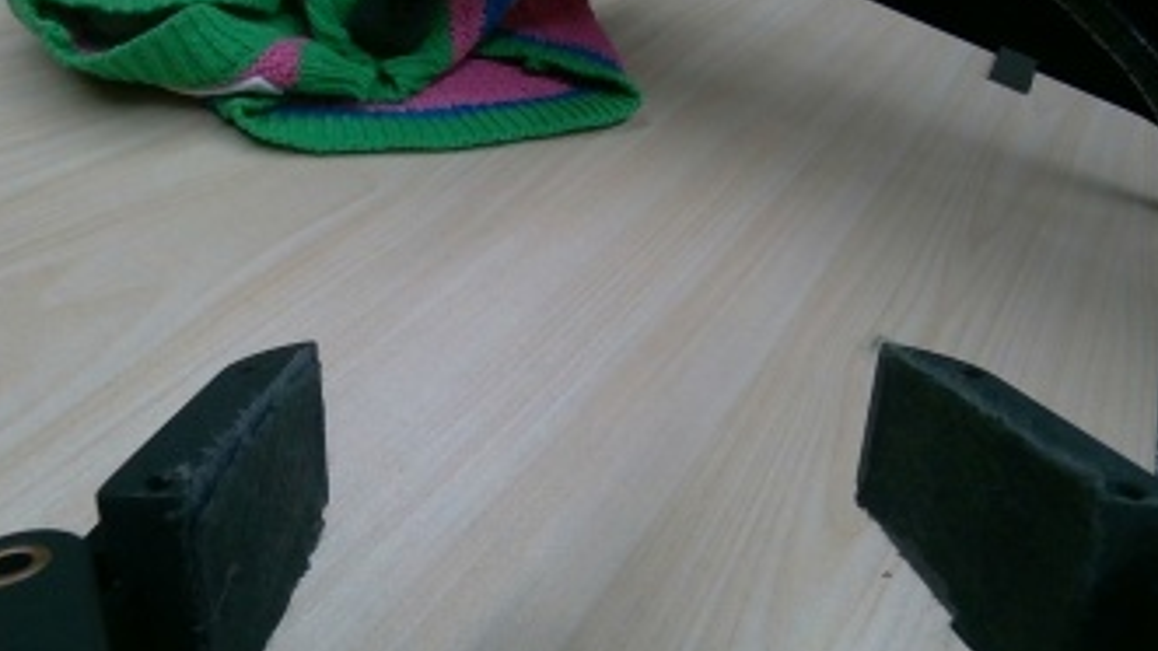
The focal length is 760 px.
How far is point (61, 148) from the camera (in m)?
0.22
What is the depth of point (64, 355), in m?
0.17
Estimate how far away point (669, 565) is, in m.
0.17
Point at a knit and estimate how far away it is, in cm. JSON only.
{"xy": [316, 29], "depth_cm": 24.6}
